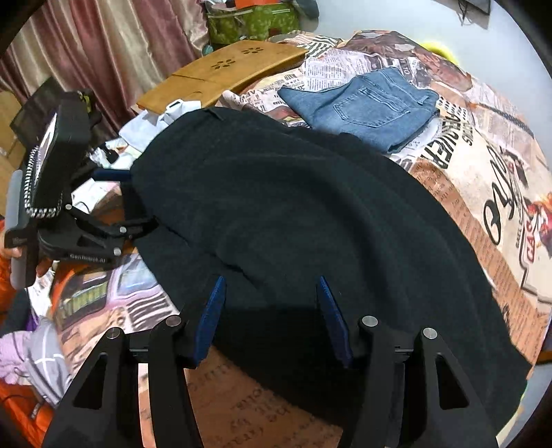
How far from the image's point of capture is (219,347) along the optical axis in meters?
0.104

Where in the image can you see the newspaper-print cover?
(483, 192)

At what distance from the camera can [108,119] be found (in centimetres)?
105.1

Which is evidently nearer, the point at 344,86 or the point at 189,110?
the point at 344,86

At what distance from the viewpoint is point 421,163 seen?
0.209 meters

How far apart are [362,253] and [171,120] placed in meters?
0.449

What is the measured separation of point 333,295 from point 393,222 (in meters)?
0.082

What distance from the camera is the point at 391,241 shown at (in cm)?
12.8

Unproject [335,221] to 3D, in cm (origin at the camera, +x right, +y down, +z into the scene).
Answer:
(4.5, -0.5, 14.3)

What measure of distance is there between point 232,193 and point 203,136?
11.0cm

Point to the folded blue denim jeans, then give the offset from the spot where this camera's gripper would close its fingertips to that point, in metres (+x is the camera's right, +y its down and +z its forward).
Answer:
(369, 107), offset (0.184, -0.262, 0.187)

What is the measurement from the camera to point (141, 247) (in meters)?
0.165

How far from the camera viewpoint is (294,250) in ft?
0.454

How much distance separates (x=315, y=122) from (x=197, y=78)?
0.425 meters

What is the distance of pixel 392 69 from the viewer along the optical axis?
1.113 ft

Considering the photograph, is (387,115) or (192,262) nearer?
(192,262)

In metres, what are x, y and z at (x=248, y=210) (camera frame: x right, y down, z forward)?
(-0.016, -0.014, 0.161)

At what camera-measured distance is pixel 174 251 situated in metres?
0.157

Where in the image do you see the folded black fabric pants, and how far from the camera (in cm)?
(310, 213), 15.1 cm

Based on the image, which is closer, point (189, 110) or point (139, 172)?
point (139, 172)
